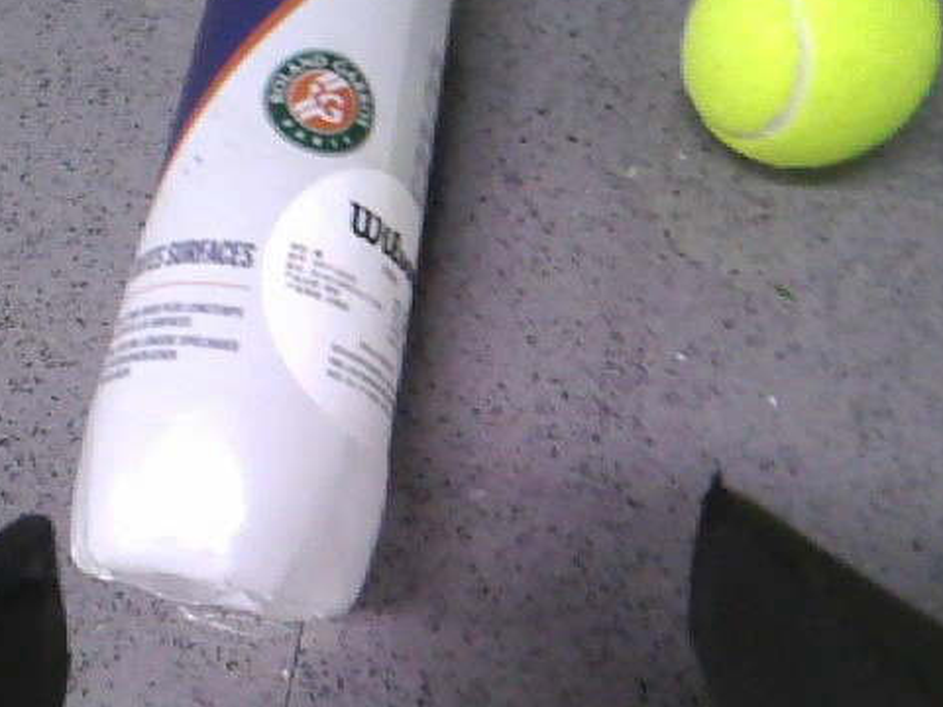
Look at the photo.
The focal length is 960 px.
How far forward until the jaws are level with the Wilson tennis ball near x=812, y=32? 16.6cm
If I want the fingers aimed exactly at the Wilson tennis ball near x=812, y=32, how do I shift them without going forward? 11.3cm to the right; 4.9cm up
